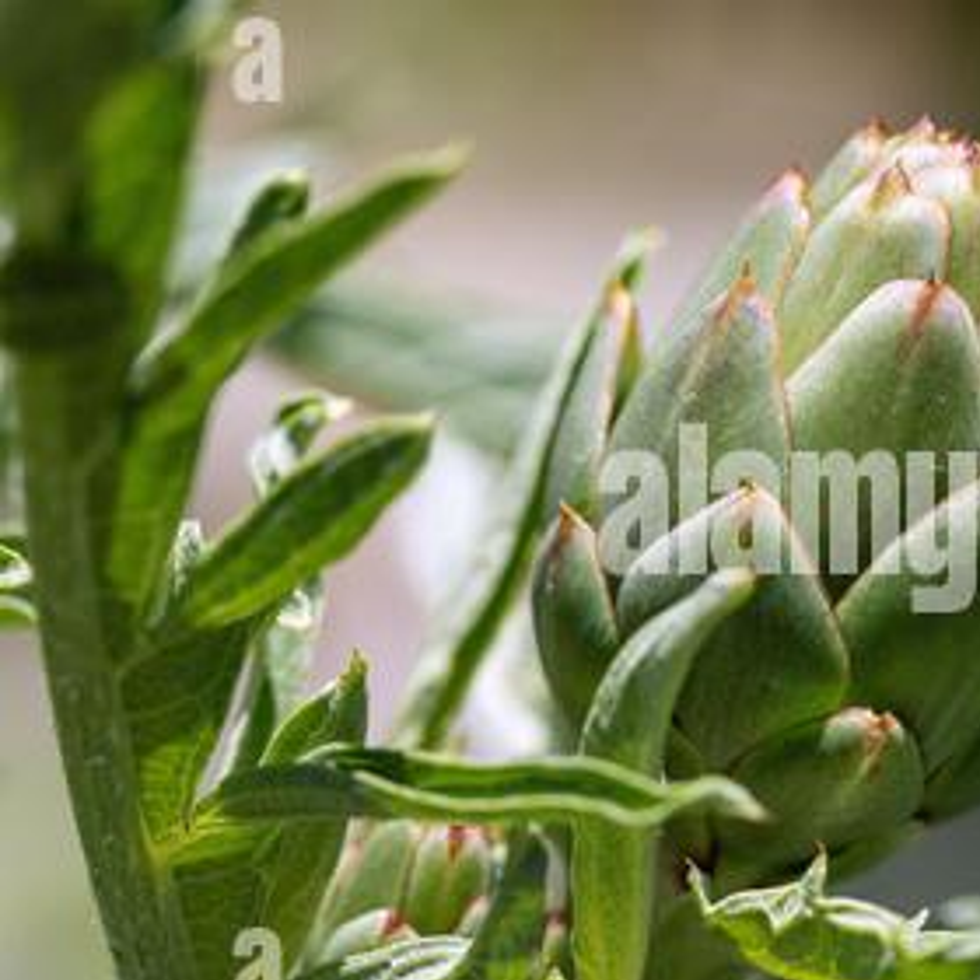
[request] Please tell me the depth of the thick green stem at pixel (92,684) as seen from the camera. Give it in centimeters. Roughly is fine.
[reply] 48 cm
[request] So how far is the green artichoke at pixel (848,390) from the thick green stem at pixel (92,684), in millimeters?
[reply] 108 mm
